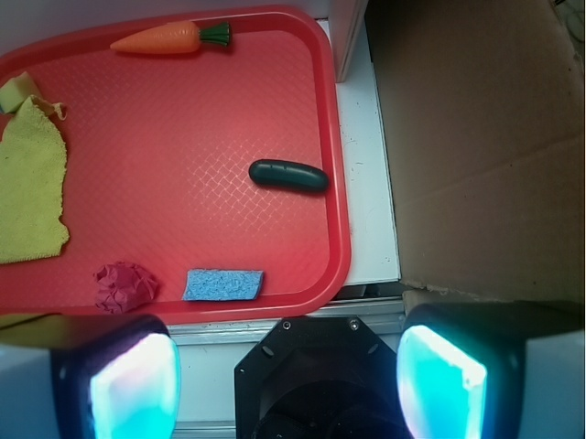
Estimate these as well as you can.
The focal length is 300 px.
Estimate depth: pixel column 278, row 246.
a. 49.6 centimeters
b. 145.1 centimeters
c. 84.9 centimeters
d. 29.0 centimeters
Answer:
d
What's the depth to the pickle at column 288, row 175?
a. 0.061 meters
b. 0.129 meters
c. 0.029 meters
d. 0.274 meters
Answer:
d
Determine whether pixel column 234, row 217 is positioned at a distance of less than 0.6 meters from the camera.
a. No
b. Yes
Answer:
b
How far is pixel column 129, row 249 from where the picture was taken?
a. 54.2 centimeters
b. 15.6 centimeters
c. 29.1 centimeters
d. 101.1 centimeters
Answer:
c
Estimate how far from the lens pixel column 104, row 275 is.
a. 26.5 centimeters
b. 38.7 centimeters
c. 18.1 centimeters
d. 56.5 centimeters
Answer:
a
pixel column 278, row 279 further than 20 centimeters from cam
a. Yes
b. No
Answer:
a
